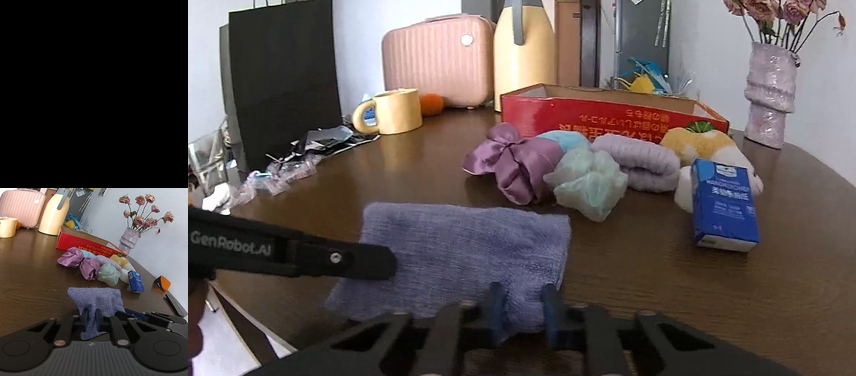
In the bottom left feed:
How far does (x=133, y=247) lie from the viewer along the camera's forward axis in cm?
82.2

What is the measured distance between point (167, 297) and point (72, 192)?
327.6 centimetres

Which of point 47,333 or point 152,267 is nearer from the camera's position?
point 47,333

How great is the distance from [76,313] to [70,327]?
0.371 ft

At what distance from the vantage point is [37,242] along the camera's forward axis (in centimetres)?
38.3

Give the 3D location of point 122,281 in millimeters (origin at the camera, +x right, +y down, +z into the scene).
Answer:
(103, 0, 390)

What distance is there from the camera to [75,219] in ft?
7.699

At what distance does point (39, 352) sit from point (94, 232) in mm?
2069

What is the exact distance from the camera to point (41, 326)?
0.251 feet

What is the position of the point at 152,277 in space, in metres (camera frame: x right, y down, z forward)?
(0.438, -0.036, 0.725)

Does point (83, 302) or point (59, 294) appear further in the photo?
point (59, 294)

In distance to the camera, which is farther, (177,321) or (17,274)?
(17,274)

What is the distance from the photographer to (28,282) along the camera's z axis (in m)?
0.191

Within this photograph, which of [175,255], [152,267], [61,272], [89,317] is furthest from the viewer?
[152,267]

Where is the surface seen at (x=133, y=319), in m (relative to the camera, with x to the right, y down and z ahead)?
(0.036, 0.034, 0.090)

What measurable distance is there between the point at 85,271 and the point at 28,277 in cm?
14.1

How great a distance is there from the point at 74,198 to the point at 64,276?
318.3 centimetres

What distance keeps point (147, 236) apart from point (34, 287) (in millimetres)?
1029

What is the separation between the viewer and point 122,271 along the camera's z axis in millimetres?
395

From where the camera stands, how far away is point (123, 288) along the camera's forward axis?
0.348m

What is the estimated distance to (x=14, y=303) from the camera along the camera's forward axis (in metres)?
0.138

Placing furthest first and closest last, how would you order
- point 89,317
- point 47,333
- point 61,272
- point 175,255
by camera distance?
point 175,255 → point 61,272 → point 89,317 → point 47,333

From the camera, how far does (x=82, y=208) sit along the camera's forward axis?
103.10 inches
